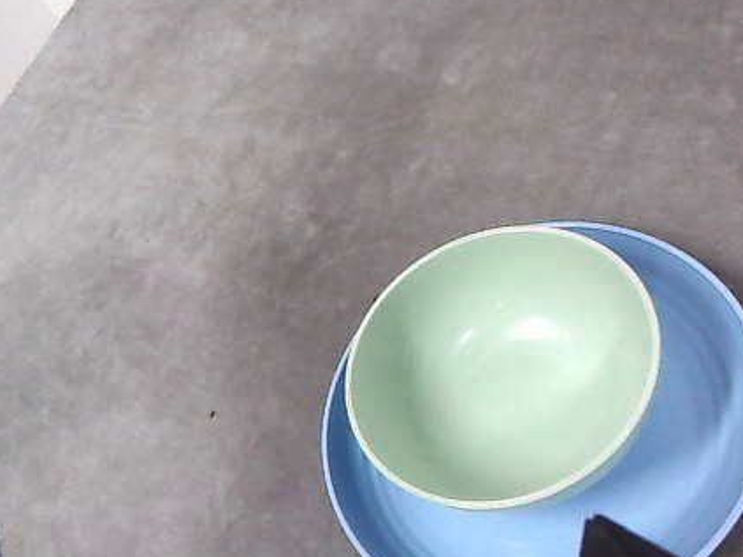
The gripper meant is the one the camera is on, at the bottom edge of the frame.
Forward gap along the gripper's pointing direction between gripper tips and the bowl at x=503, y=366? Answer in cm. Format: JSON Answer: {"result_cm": 26.3}
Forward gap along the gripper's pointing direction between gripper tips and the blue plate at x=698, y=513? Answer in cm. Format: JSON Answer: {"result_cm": 16.8}
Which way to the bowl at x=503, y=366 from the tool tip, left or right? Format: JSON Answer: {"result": "right"}
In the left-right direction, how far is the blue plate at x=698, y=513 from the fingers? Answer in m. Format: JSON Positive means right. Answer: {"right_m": 0.162}
